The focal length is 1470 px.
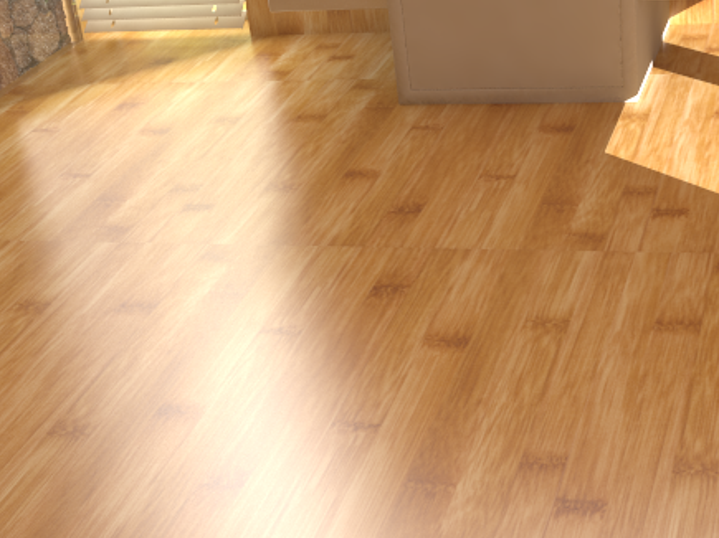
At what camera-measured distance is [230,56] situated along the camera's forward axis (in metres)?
3.46

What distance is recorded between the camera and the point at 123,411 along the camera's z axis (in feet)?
6.56

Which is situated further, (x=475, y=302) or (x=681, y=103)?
(x=681, y=103)

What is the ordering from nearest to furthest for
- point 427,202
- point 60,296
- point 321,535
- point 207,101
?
point 321,535 < point 60,296 < point 427,202 < point 207,101

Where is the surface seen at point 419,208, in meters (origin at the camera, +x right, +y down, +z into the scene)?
(0.10, -0.10, 2.51)

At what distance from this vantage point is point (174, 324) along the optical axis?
2.22 m

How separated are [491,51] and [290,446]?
4.17 ft

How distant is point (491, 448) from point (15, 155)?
1.55 m

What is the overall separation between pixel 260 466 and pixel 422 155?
41.0 inches

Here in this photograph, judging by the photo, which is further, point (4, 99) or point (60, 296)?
point (4, 99)

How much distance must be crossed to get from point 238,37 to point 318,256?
4.41ft

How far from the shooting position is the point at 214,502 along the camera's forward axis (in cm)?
177

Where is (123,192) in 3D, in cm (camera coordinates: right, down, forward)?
(-44, -14, 275)

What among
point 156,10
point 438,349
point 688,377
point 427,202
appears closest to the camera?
point 688,377

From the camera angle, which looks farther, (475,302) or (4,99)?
(4,99)

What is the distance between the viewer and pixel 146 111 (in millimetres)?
3170

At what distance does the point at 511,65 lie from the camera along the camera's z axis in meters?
2.90

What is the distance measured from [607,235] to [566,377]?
1.48 feet

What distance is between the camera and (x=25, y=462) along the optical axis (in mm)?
1909

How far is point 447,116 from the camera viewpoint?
2.91 meters

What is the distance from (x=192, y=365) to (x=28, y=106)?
1390 mm

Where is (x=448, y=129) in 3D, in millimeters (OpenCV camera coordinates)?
(172, -266, 2843)

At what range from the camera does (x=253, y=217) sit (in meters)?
2.57
